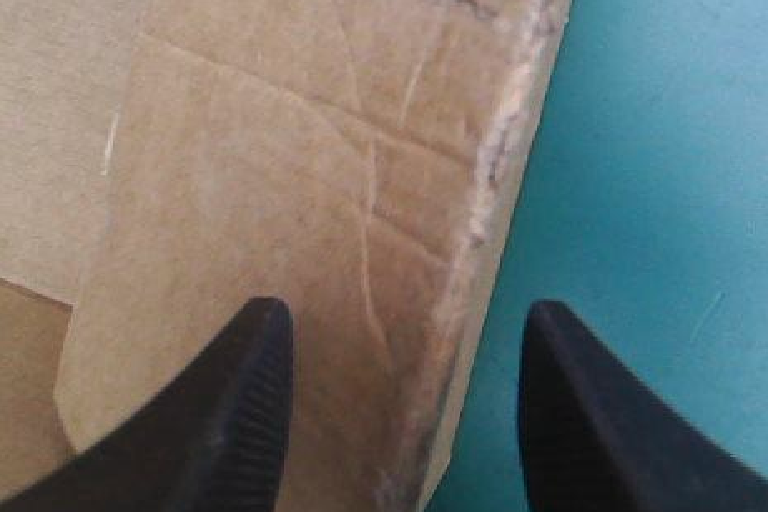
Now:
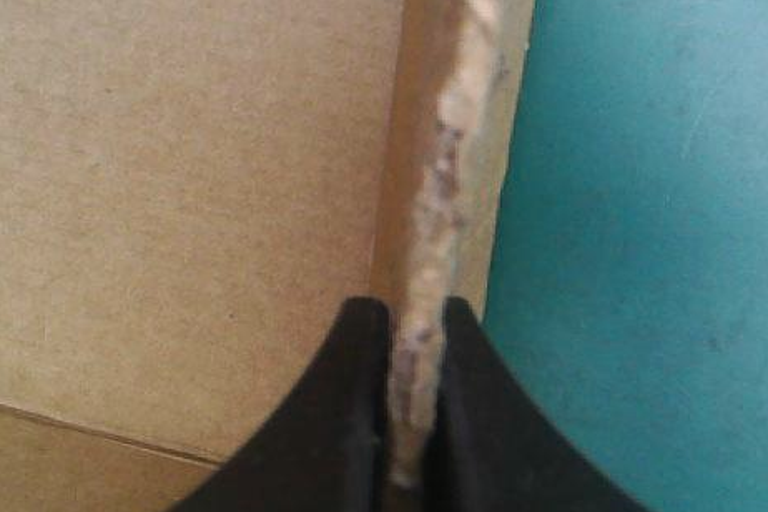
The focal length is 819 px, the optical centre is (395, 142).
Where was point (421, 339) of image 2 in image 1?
moved
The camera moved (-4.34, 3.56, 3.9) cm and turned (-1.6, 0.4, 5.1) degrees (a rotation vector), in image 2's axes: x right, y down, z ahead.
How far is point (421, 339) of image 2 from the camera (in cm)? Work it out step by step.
In image 1: it moved, so can't triangulate
Estimated depth ≈ 9.8 cm
